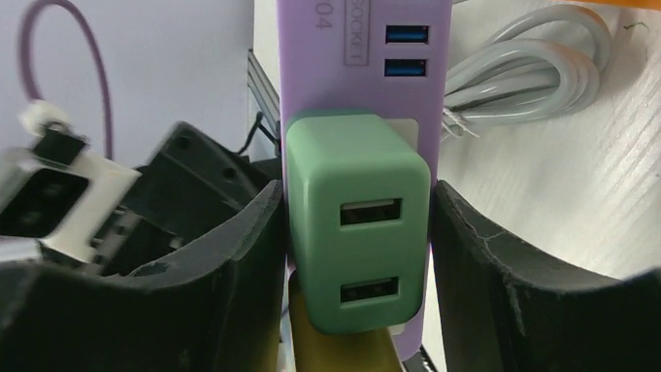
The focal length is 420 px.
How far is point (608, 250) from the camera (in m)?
0.199
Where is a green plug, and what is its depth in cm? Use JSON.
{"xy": [359, 217], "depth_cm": 9.7}
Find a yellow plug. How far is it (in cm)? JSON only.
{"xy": [330, 347], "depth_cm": 10.4}
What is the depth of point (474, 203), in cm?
28.1
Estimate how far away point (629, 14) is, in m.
0.176
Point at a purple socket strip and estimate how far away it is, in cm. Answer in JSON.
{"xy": [363, 21], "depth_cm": 11.3}
